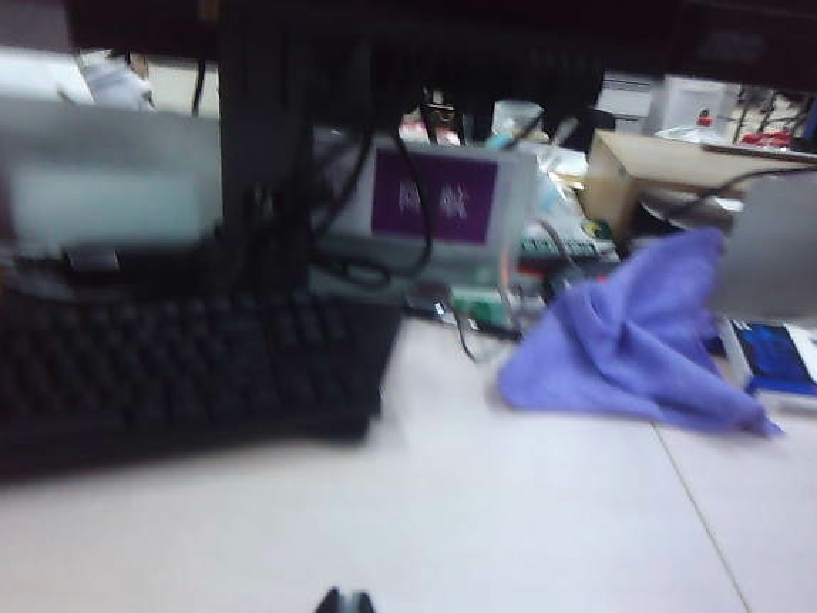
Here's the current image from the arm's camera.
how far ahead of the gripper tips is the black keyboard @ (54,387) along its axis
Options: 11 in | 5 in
11 in
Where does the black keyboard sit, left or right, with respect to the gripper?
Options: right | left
left
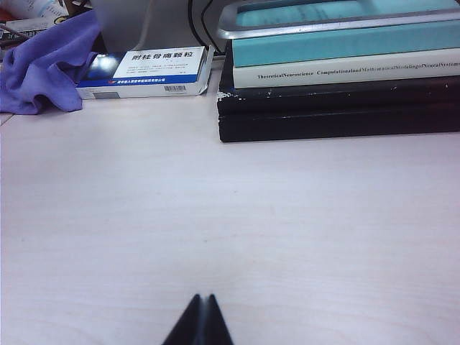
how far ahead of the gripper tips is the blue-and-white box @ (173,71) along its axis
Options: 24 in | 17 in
17 in
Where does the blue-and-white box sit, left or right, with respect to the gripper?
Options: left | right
left
